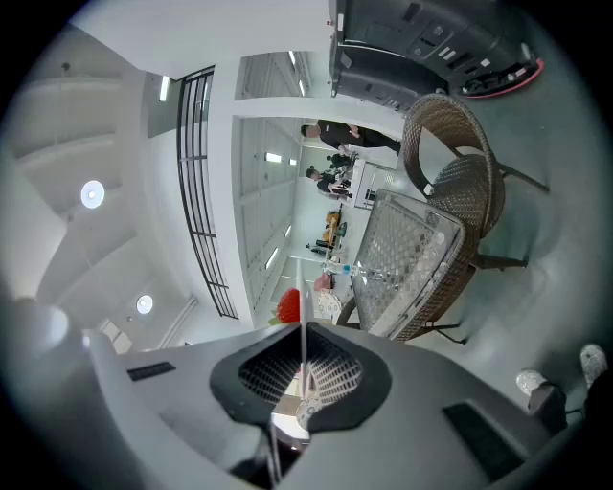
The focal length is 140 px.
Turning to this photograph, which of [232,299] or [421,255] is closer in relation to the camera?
[421,255]

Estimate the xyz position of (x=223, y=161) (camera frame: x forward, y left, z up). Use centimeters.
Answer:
(169.4, 118.0, 123.9)

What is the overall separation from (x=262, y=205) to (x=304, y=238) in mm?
3174

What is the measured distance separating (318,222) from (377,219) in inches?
222.83

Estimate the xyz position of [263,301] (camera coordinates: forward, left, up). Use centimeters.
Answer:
(454.0, 144.1, -176.1)

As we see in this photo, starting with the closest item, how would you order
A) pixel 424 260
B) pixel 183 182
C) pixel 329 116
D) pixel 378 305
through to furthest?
pixel 424 260 → pixel 378 305 → pixel 329 116 → pixel 183 182

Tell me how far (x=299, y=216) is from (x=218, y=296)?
434.3 cm

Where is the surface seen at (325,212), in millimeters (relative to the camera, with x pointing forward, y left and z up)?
(6050, -761, 1539)

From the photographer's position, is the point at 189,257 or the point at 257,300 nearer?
the point at 189,257

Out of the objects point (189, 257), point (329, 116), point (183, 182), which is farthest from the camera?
point (189, 257)

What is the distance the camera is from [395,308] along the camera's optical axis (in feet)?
1.400

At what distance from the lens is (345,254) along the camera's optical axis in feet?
15.510

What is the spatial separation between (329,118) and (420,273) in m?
2.014

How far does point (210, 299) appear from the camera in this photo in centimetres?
359.7

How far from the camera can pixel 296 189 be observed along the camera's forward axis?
5.631 m

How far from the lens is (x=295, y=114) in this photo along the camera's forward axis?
144.1 cm

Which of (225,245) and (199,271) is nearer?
(225,245)

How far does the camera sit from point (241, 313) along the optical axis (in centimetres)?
344.3

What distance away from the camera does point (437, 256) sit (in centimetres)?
29.2

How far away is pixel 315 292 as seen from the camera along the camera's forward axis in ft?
17.382

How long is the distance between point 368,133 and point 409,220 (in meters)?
2.079

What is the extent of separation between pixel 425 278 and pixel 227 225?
8.318 ft

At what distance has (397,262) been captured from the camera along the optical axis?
486mm
